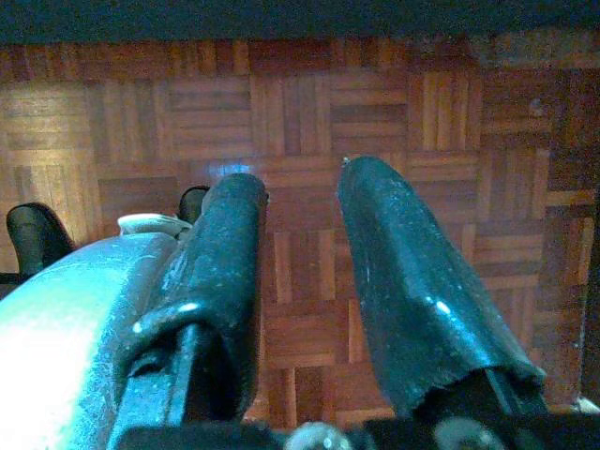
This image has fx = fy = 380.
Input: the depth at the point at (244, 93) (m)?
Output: Close to 0.625 m.
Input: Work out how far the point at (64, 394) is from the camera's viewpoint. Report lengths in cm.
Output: Maybe 11.5 cm.
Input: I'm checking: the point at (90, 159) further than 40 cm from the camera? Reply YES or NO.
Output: YES.
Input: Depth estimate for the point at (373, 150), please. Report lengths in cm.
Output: That's 66.1 cm.
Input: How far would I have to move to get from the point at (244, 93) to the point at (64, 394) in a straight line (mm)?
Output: Roughly 574 mm in a straight line.
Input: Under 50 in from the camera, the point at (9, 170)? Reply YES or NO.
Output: YES.
